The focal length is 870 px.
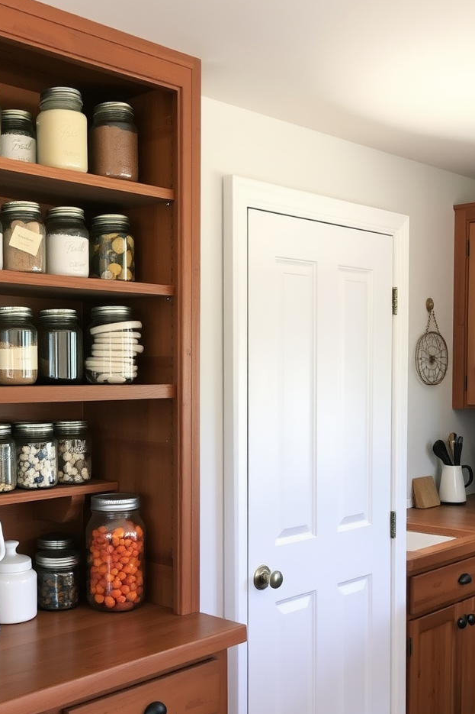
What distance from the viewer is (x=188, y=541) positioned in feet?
7.65

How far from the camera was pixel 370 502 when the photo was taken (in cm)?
302

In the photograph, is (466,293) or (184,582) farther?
(466,293)

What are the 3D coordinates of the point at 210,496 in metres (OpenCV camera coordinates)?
(-0.08, 0.41, 2.55)

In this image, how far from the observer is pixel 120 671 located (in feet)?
6.11

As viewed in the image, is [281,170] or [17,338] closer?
[17,338]

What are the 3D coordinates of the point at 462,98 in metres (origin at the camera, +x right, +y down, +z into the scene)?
(0.69, -0.79, 2.78)

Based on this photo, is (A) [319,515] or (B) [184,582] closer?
(B) [184,582]

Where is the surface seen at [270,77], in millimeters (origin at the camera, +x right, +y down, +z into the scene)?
(90, -781, 2508)

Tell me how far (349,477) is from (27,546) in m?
1.11

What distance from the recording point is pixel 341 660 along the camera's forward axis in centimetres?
288

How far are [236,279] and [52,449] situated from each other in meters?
0.74

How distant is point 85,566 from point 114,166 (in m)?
1.09

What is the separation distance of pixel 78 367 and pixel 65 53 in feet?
2.49

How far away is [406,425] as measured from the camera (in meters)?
3.34

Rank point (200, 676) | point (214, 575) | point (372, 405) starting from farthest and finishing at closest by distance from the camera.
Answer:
1. point (372, 405)
2. point (214, 575)
3. point (200, 676)

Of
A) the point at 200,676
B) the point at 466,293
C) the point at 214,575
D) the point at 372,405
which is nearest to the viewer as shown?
the point at 200,676

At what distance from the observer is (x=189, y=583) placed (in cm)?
231

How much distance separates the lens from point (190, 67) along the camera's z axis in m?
2.36

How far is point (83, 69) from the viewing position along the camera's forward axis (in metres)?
2.24

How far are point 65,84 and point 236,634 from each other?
1.51 meters

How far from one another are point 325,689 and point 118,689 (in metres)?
1.13

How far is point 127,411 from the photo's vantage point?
2468 mm
